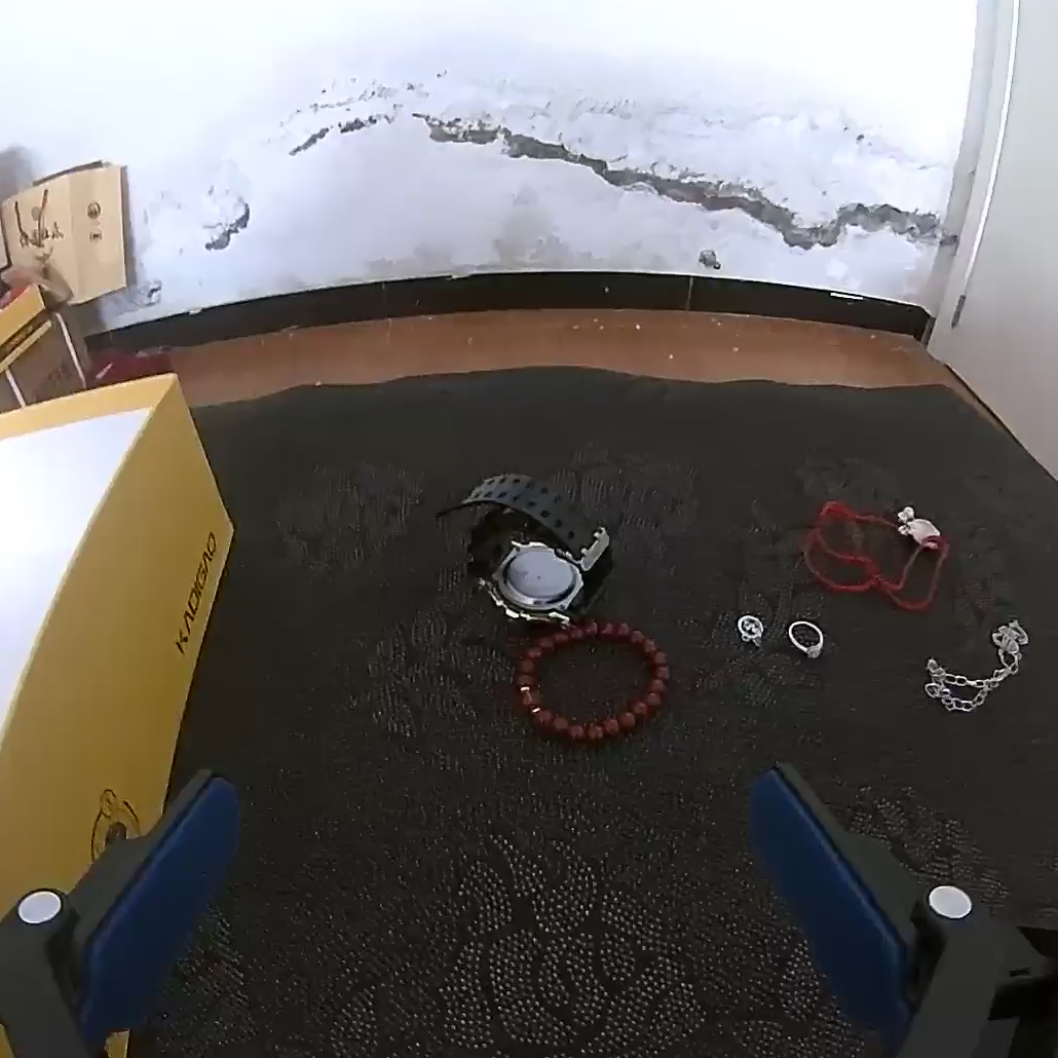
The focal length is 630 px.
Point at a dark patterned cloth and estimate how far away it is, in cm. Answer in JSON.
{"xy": [505, 977], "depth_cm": 19.7}
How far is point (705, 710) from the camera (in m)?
0.267
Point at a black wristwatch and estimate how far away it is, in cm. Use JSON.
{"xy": [512, 560], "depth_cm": 30.1}
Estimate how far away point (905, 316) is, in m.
1.479
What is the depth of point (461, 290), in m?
1.468
